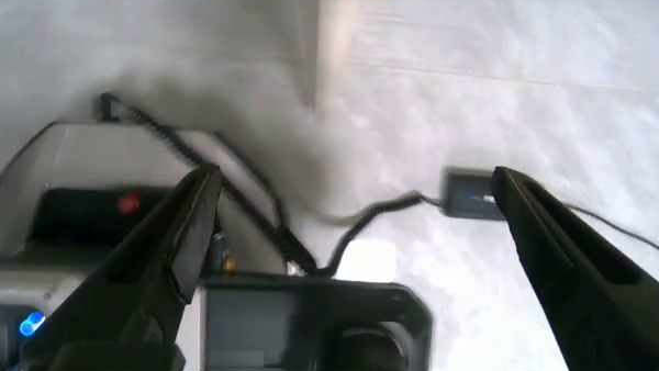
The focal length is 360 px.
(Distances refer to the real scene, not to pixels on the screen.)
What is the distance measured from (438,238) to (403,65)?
384 millimetres

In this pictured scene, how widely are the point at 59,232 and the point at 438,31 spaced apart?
0.787m

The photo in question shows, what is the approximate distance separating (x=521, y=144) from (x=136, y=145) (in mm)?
741

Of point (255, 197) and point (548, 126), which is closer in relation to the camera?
point (255, 197)

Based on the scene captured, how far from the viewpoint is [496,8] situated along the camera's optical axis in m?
0.768

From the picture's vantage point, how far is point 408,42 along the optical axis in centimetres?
76.8

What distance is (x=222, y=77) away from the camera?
0.756 meters

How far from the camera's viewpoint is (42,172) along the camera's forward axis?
0.531 meters

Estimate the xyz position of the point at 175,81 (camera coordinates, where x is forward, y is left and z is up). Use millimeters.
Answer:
(753, 323, 217)

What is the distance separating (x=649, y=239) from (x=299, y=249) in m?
0.779

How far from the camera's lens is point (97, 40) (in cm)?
74.4

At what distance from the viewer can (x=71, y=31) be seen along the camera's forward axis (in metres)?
0.743

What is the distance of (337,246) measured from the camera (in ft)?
2.568

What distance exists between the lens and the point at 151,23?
2.452 ft

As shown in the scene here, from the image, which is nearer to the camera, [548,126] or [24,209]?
[24,209]

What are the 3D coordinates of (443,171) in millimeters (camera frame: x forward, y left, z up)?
(779, -247, 30)

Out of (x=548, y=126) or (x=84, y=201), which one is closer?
(x=84, y=201)

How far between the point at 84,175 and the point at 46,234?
10.5 cm

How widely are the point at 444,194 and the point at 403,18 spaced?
0.390m

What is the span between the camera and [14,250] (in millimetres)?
509

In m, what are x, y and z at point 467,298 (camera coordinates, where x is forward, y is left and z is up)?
(0.787, -0.303, -0.248)
